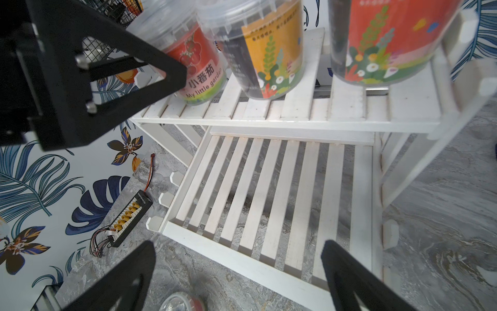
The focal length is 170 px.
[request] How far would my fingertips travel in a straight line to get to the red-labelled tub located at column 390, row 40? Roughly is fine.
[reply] approximately 12 cm
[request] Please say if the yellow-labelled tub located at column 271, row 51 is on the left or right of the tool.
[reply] right
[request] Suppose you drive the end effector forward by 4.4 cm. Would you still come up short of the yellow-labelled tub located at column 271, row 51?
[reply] yes
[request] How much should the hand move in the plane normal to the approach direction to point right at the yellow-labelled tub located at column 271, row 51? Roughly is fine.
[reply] right by 2 cm; up by 9 cm
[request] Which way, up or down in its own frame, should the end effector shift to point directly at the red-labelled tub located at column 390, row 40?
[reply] up
